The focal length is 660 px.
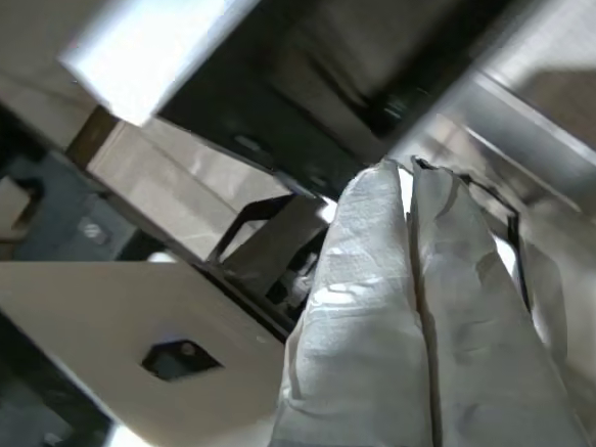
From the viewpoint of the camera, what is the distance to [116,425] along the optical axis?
0.278 meters

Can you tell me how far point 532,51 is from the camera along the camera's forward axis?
1.412 ft

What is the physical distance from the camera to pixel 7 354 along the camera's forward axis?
0.925 ft

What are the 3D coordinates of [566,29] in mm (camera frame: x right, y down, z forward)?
(179, -129, 423)

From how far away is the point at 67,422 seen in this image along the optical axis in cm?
27.2

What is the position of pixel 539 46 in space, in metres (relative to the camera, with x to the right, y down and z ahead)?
(0.162, -0.119, 0.429)

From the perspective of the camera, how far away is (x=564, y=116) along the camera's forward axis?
0.422 m

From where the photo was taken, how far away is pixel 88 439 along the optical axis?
273 millimetres

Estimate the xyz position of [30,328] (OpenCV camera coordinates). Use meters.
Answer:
(-0.119, 0.047, 0.300)

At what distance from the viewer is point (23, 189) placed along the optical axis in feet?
1.880

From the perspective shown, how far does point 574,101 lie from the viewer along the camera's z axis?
0.420 m

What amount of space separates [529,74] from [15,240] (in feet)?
1.435

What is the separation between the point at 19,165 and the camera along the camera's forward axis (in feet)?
1.880
